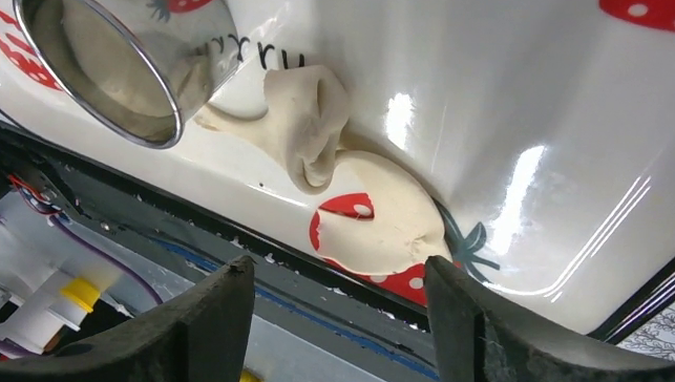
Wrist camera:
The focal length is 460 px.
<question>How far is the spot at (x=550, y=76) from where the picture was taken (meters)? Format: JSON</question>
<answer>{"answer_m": 0.110}</answer>
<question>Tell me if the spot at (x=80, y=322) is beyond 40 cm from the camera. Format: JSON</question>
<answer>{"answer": true}</answer>
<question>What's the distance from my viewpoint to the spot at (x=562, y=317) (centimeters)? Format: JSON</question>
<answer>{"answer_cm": 17.8}</answer>
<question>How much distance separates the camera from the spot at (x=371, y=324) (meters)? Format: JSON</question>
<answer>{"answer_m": 0.292}</answer>
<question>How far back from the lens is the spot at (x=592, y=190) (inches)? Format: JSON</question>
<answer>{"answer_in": 5.0}</answer>
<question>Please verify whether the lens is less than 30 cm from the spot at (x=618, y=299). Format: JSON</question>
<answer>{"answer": true}</answer>
